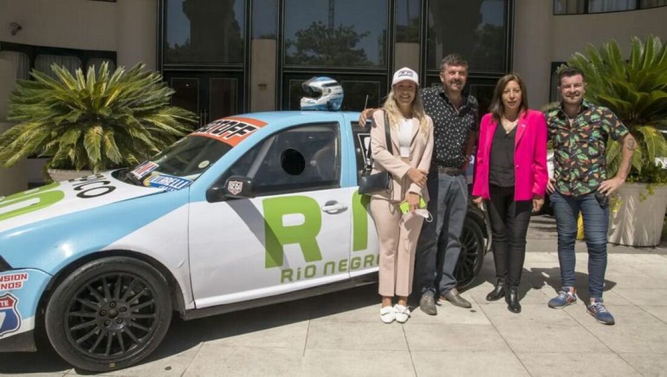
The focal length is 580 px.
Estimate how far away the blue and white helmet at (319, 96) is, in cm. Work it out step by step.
Edge pixels: (300, 99), (343, 99)
True size ≈ 37.4 cm
Size in the image = 343 − 300 = 43 px
Depth = focal length × true size ÷ size in the image = 580 × 37.4 ÷ 43 = 504.5 cm
